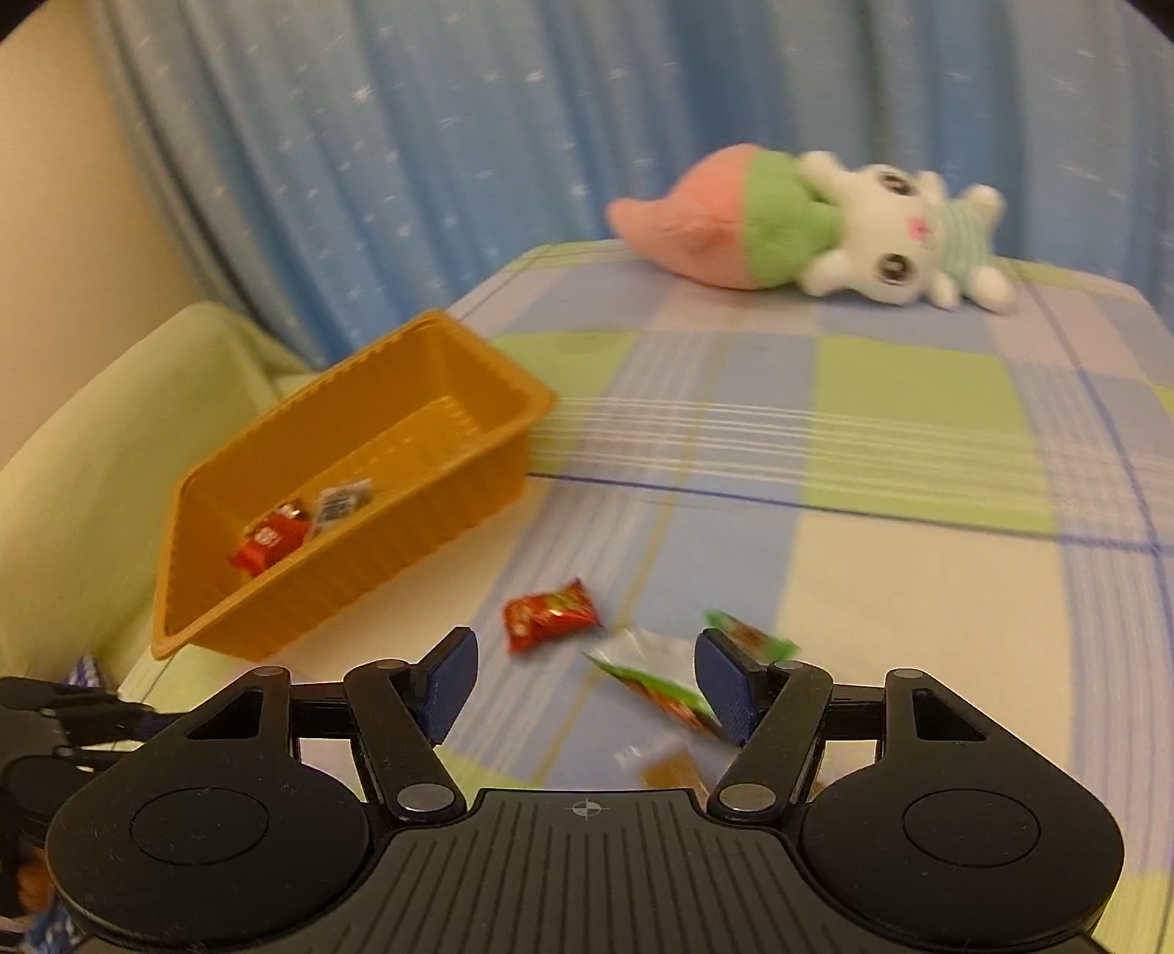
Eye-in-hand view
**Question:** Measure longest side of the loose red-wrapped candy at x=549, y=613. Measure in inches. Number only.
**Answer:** 1.8

